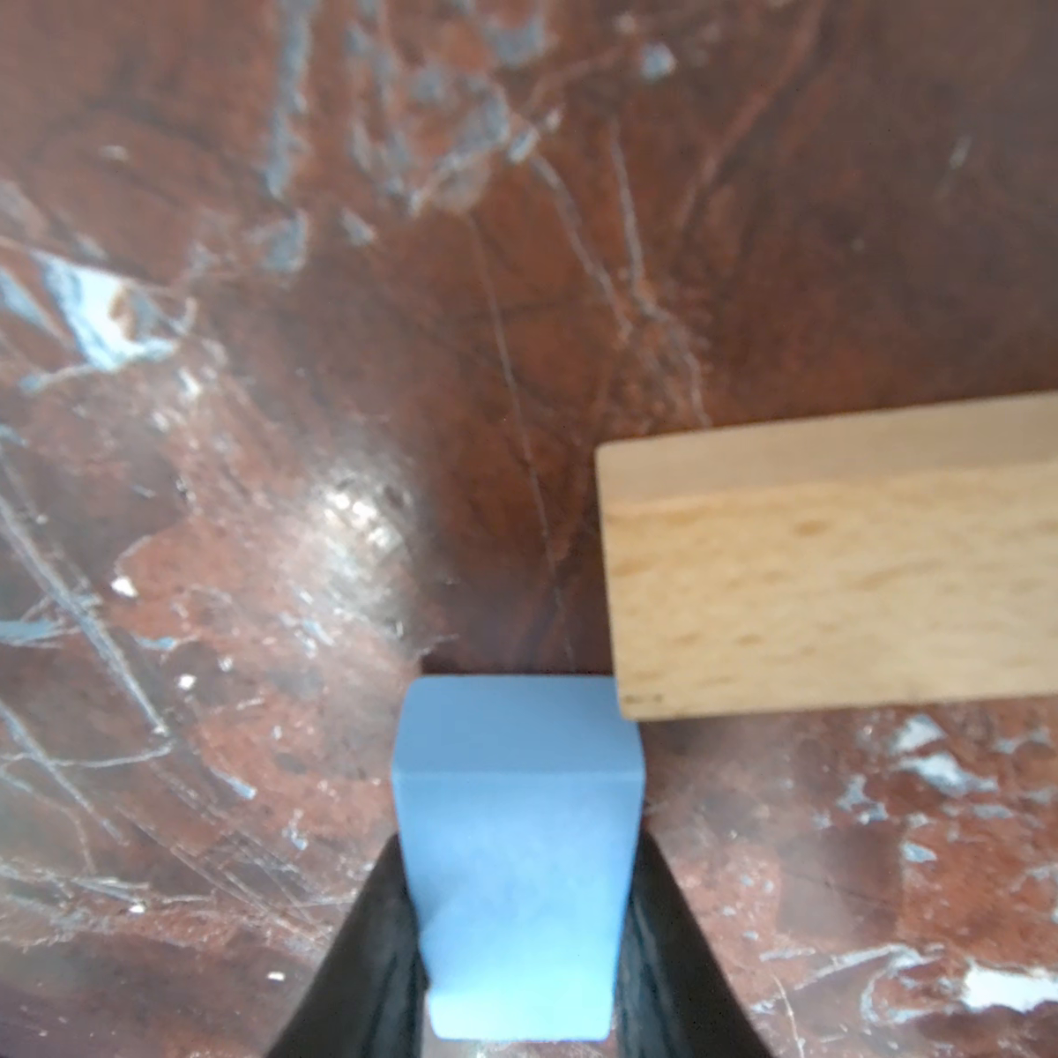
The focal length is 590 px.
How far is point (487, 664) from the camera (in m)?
0.08
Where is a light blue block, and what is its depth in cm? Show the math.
Position in the image: (517, 769)
Edges: (404, 858), (633, 858)
Apparent span = 633 − 404 = 229 px
Real span ≈ 2.8 cm
Depth = focal length × real span / apparent span = 590 × 2.8 / 229 = 7.2 cm
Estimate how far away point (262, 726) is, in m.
0.09
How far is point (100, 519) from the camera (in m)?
0.07
